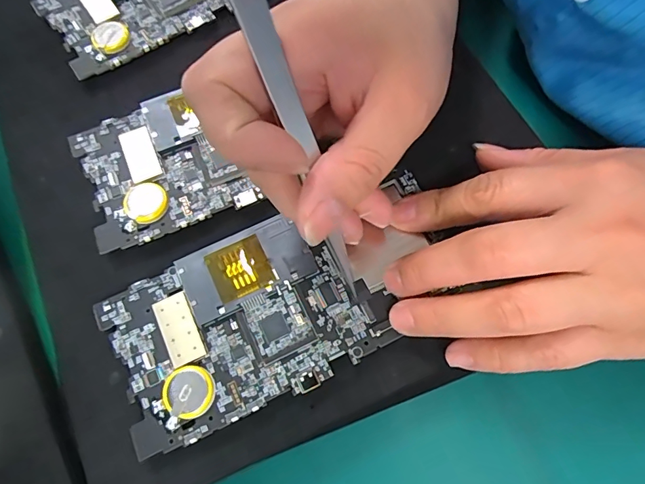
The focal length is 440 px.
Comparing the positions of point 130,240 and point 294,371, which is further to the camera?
point 130,240

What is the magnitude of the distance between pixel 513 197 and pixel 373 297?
7.0 centimetres

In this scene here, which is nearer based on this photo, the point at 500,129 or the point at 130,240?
the point at 130,240

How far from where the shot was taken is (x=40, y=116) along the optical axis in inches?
9.19

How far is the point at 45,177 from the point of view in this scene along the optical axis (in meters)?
0.222

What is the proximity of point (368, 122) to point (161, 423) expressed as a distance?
0.141 metres

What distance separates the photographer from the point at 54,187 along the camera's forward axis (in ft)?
0.721

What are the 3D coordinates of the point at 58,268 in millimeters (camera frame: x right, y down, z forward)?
(-124, 12, 207)

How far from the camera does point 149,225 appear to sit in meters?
0.207

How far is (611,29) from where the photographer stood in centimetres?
18.5

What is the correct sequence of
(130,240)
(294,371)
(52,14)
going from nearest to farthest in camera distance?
(294,371) → (130,240) → (52,14)

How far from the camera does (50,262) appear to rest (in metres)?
0.208

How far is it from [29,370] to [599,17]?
0.965 feet

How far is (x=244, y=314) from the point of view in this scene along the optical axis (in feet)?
0.632

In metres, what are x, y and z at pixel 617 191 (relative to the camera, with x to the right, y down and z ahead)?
(0.100, -0.017, 0.150)

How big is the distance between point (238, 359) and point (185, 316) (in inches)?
1.16

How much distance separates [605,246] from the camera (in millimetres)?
145

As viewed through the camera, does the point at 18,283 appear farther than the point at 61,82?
No

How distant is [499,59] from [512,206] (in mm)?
137

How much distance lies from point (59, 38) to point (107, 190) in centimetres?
10.6

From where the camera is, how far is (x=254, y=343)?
0.188 meters

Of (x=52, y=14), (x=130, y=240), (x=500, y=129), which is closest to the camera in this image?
(x=130, y=240)

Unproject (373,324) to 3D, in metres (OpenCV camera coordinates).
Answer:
(0.022, 0.036, 0.190)
